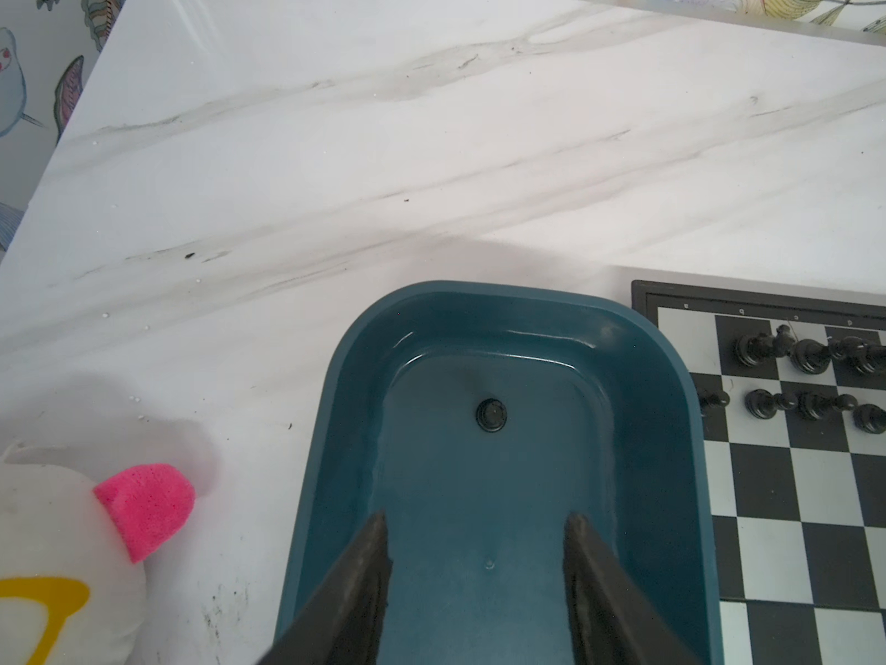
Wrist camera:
Q1. Relative to the gripper, is the teal bin at 664,460 on the left?
[1] Yes
[2] No
A1. 2

Q2. Measured only along the gripper's pointing direction, how far away from the fingertips is the teal bin at 664,460?
[1] 3.1 cm
[2] 32.1 cm
[3] 14.8 cm
[4] 6.8 cm
A2. 4

